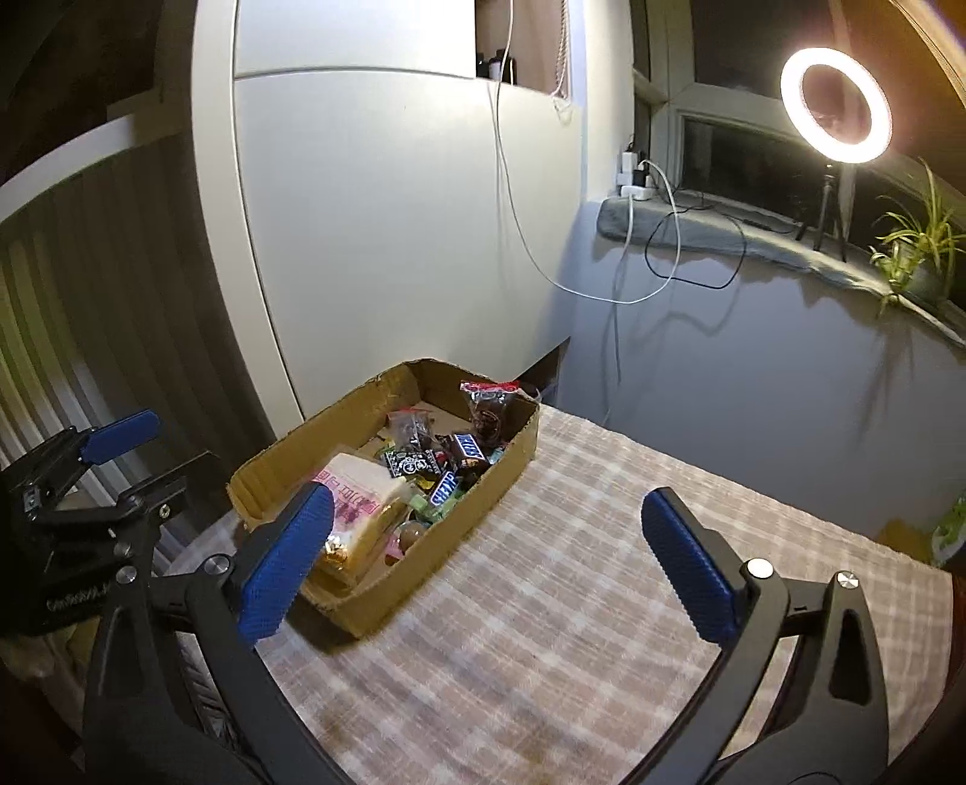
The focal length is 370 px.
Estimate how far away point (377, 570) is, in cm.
25.8
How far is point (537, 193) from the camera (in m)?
0.557
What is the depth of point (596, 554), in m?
0.274
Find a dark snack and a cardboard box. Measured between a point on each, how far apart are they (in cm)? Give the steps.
Dark snack: at (488, 399), depth ≈ 35.4 cm
Cardboard box: at (259, 489), depth ≈ 28.6 cm
Gap across the image ≈ 22.5 cm
Depth gap = 35.4 − 28.6 = 6.8 cm
Total distance = √(gap across the image² + depth gap²) = √(22.5² + 6.8²) = 23.5 cm
